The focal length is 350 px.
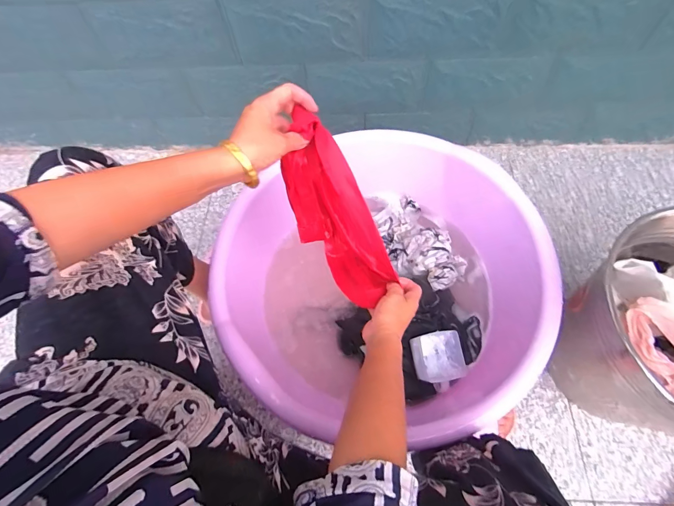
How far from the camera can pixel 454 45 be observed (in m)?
0.712

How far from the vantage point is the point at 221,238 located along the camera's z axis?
620 millimetres

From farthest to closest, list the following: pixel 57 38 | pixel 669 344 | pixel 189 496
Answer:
pixel 57 38
pixel 669 344
pixel 189 496

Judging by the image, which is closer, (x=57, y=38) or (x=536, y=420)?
(x=536, y=420)

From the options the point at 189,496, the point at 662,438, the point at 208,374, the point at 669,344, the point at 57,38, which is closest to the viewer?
the point at 189,496

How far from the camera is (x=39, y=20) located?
68.4 centimetres

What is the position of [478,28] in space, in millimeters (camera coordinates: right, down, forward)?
(276, -438, 678)

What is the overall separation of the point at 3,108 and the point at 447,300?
1138mm

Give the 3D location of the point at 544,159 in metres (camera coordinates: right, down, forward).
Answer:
(0.536, -0.241, 0.901)

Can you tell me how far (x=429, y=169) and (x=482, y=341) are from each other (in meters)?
0.353

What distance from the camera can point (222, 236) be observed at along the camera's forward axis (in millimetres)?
621

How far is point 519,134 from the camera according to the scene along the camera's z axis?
2.956ft

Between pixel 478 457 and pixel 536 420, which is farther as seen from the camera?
pixel 536 420

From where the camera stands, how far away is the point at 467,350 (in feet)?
2.156

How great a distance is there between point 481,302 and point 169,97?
86.1cm

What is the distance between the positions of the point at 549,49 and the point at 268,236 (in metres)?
0.696

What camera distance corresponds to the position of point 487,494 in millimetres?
311

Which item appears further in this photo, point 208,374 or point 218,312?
point 218,312

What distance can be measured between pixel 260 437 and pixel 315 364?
10.36 inches

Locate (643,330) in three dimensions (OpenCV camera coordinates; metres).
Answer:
(0.441, 0.111, 0.501)

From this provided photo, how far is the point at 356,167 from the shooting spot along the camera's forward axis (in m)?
0.760

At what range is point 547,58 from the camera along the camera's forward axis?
72.1 centimetres

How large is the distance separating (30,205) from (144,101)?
0.708 meters
